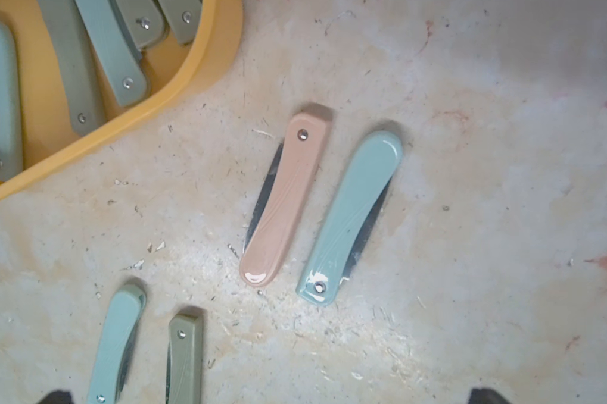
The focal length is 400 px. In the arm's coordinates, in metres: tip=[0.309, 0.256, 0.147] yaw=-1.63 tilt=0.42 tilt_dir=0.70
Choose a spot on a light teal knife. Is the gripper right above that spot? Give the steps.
Light teal knife: at (347, 226)
Going straight down, the gripper lands at: (346, 232)
Error right in the picture ≈ 0.000 m
Error up in the picture ≈ 0.003 m
Picture right, in the arm's axes = (cos(yaw), sin(yaw)) = (cos(-1.63), sin(-1.63)) = (-0.059, -0.998)
Picture up, in the arm's axes = (-sin(yaw), cos(yaw)) = (0.998, -0.059)
Move = error right · picture right + error up · picture up = 0.000 · (-0.059, -0.998) + 0.003 · (0.998, -0.059) = (0.003, 0.000) m
New position = tip + move = (0.309, 0.256) + (0.003, 0.000) = (0.312, 0.256) m
Distance to move = √(0.003² + 0.000²) = 0.003 m
Lined up (within 0.02 m)? 0.003 < 0.02, so yes
